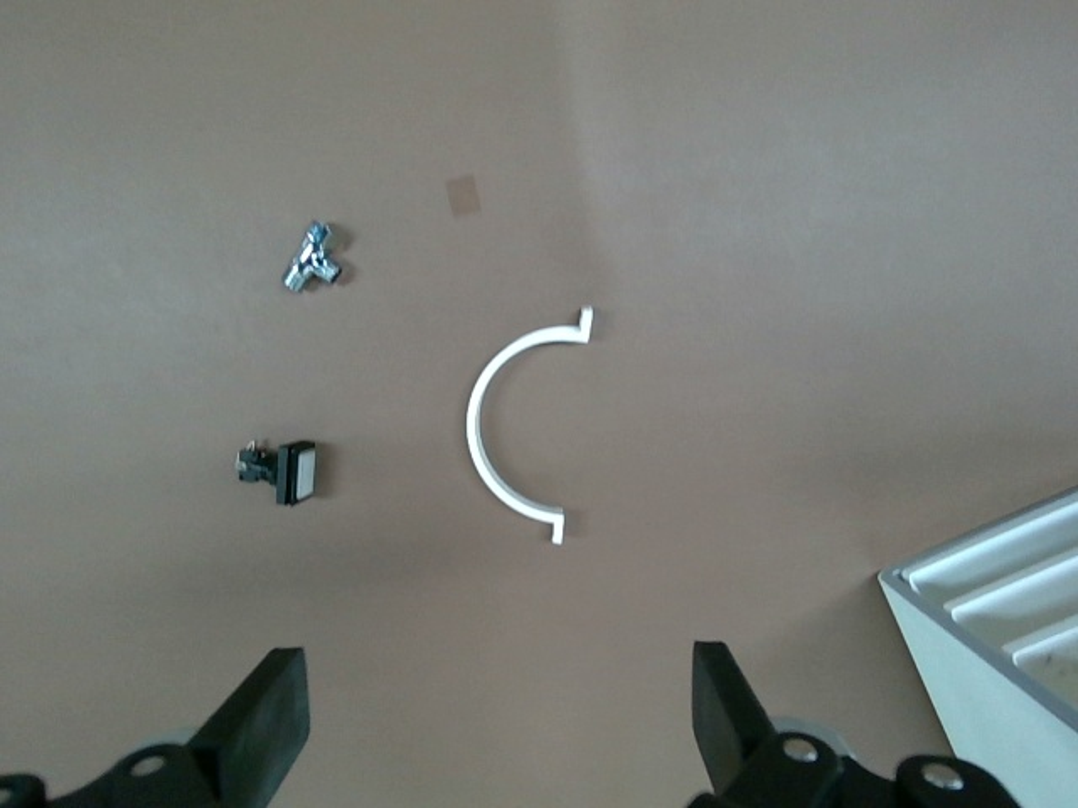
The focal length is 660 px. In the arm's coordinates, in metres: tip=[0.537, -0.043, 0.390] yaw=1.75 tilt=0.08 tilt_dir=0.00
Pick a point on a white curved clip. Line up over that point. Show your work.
White curved clip: at (575, 335)
Spot straight below the gripper: (538, 409)
Error right in the image ~ 0.031 m
Error up in the image ~ 0.061 m
Image right, in the arm's axes = (cos(yaw), sin(yaw)) = (cos(1.75), sin(1.75)) = (-0.178, 0.984)
Image up, in the arm's axes = (-sin(yaw), cos(yaw)) = (-0.984, -0.178)
Move = error right * image right + error up * image up = 0.031 * (-0.178, 0.984) + 0.061 * (-0.984, -0.178) = (-0.066, 0.020) m
Goal = tip + move = (0.537, -0.043) + (-0.066, 0.020) = (0.471, -0.023) m
Distance to move = sqrt((-0.066)**2 + 0.020**2) = 0.069 m
Lined up before moving (within 0.02 m)? 0.069 >= 0.02, so no
